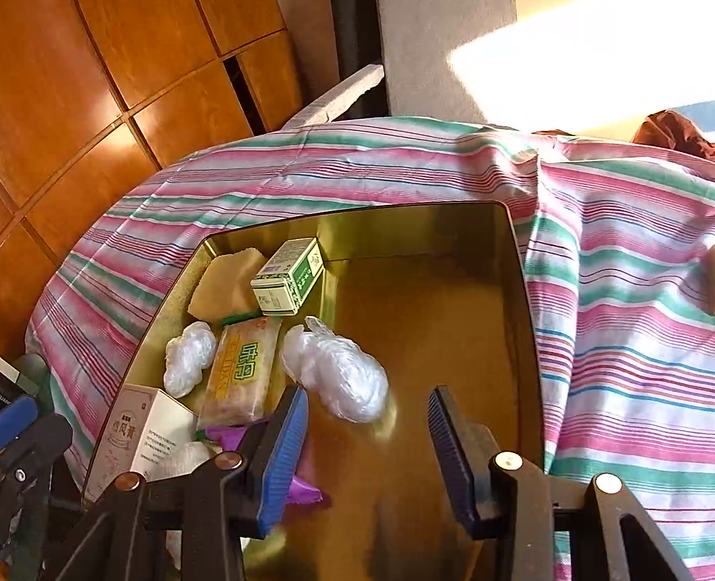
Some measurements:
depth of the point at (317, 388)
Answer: 20.5 centimetres
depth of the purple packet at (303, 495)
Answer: 16.6 centimetres
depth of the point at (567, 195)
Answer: 30.0 centimetres
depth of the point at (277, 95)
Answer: 111.6 centimetres
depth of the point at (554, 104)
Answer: 67.9 centimetres
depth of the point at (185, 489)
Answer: 6.3 centimetres
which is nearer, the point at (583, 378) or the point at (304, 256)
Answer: the point at (583, 378)
